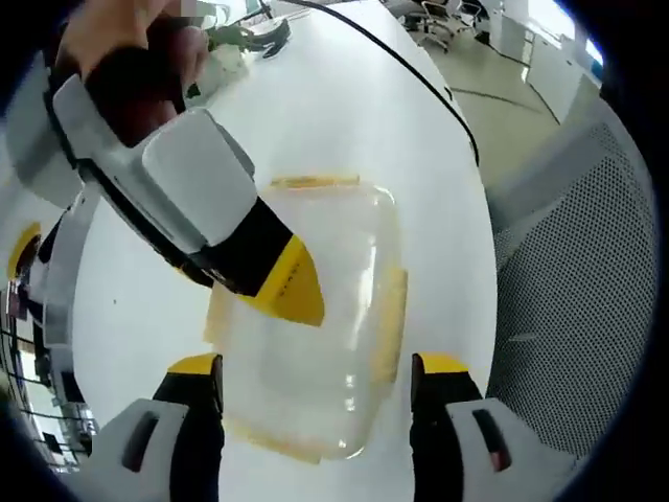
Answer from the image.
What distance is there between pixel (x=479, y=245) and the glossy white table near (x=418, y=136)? roughly 14.4 cm
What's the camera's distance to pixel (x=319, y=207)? I'd say 22.2 cm.
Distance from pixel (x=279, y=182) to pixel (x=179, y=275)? ~18.4 cm
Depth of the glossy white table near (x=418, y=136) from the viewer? 22.0 cm or so.
